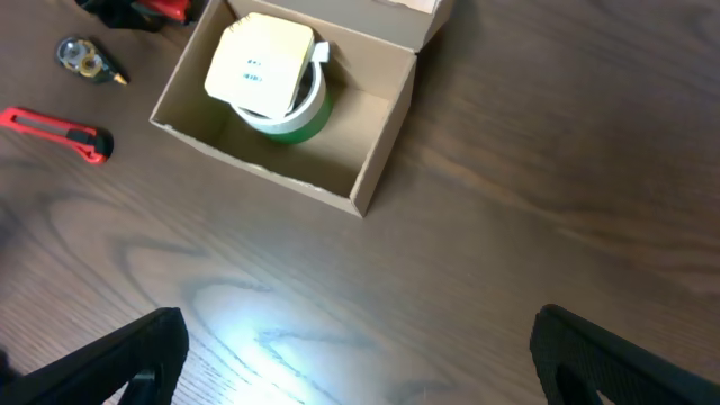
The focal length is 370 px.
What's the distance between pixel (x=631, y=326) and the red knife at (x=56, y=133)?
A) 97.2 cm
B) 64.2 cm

B

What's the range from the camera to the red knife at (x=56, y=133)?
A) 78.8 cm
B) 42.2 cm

B

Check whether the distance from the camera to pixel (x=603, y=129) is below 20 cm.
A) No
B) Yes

A

